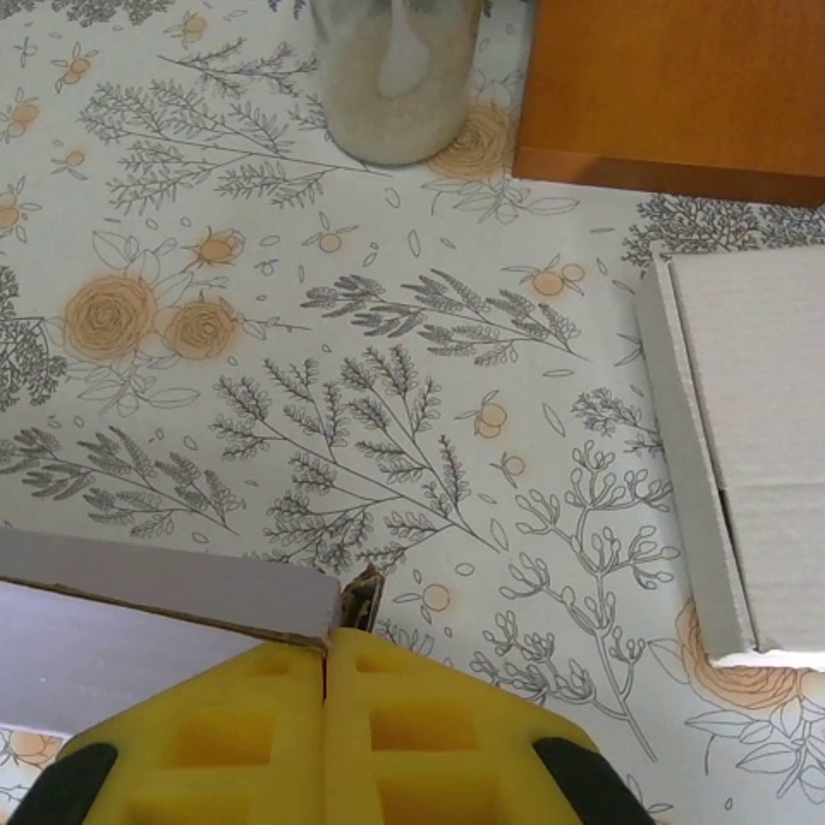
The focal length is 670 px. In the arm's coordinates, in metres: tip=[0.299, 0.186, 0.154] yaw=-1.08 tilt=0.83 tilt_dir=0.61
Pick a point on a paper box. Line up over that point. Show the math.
Paper box: at (18, 628)
Going straight down, the gripper lands at: (372, 676)
Gap right in the image ≈ -0.045 m
Gap up in the image ≈ 0.006 m
Image right, in the arm's axes = (cos(yaw), sin(yaw)) = (cos(-1.08), sin(-1.08)) = (0.471, -0.882)
Image up, in the arm's axes = (-sin(yaw), cos(yaw)) = (0.882, 0.471)
Move = gap right × image right + gap up × image up = -0.045 × (0.471, -0.882) + 0.006 × (0.882, 0.471) = (-0.016, 0.043) m
Goal = tip + move = (0.299, 0.186) + (-0.016, 0.043) = (0.283, 0.229) m
Distance to move = √((-0.016)² + 0.043²) = 0.046 m
Lined up before the move (within 0.02 m)? 0.046 ≥ 0.02, so no
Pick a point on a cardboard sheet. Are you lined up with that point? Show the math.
Cardboard sheet: at (774, 464)
Going straight down, the gripper lands at: (372, 676)
Gap right in the image ≈ 0.125 m
Gap up in the image ≈ 0.057 m
Image right, in the arm's axes = (cos(yaw), sin(yaw)) = (cos(-1.08), sin(-1.08)) = (0.471, -0.882)
Image up, in the arm's axes = (-sin(yaw), cos(yaw)) = (0.882, 0.471)
Move = gap right × image right + gap up × image up = 0.125 × (0.471, -0.882) + 0.057 × (0.882, 0.471) = (0.109, -0.083) m
Goal = tip + move = (0.299, 0.186) + (0.109, -0.083) = (0.408, 0.103) m
Distance to move = √(0.109² + (-0.083)²) = 0.137 m
Lined up (within 0.02 m)? 0.137 ≥ 0.02, so no
